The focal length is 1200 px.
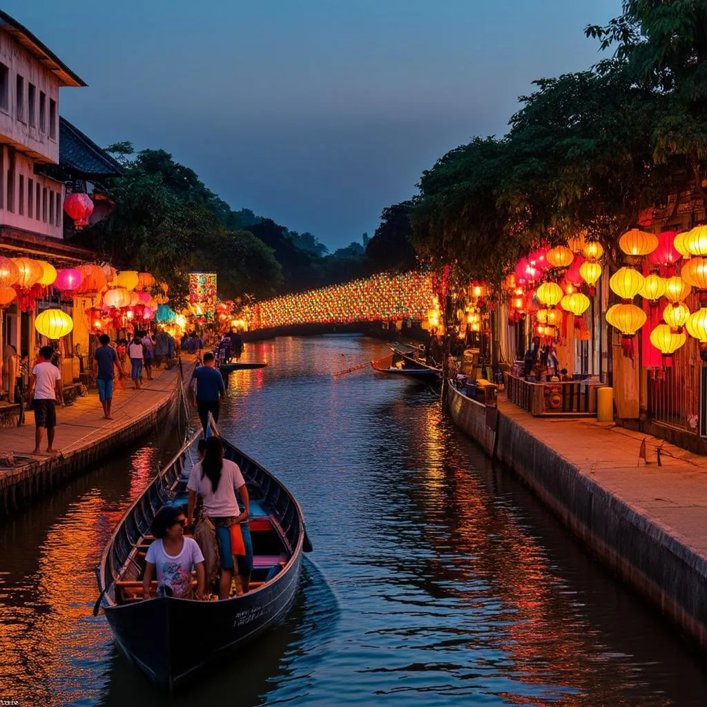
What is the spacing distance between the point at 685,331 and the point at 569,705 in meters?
10.0

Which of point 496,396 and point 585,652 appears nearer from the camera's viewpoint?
point 585,652

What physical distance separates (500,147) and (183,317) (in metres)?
41.5

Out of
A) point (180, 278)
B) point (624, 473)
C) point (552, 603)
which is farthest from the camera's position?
point (180, 278)

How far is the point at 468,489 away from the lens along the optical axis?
21.4 m

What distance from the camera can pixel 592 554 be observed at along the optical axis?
15273 millimetres

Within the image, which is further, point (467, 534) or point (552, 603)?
point (467, 534)

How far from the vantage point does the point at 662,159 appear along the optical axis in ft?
60.0

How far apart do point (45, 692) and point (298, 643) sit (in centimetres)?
257

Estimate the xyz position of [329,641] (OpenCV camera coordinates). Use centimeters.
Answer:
(-24, 285, 1191)

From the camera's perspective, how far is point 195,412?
35.5 meters

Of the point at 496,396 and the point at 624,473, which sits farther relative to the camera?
the point at 496,396

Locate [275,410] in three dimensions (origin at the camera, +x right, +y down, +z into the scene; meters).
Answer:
(-2.40, 1.76, 37.12)

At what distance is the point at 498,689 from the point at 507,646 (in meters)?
1.22

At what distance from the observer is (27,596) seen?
44.6ft

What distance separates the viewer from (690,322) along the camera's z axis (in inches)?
671

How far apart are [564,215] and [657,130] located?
2954 mm

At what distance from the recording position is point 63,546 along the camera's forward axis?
16297mm

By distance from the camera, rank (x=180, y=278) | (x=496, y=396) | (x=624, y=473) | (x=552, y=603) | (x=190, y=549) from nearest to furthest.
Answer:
(x=190, y=549)
(x=552, y=603)
(x=624, y=473)
(x=496, y=396)
(x=180, y=278)

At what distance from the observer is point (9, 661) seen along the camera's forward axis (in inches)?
440

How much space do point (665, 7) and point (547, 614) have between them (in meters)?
9.35

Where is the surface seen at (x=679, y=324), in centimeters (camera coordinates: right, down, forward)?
(494, -45, 1823)

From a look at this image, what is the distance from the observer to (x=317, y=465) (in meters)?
24.5
